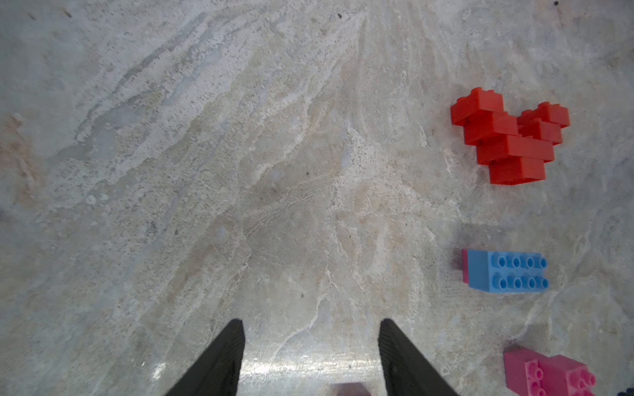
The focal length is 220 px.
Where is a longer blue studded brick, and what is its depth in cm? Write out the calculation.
Position in the image: (500, 271)
Edge pixels: (467, 270), (543, 274)
Apparent size = sqrt((543 - 467)^2 + (274 - 270)^2) = 76 px
Real size ≈ 6.7 cm
Depth = focal length * real size / apparent size = 220 * 6.7 / 76 = 19.4 cm
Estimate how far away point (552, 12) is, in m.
0.31
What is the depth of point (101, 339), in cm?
14.3
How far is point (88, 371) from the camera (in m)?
0.14
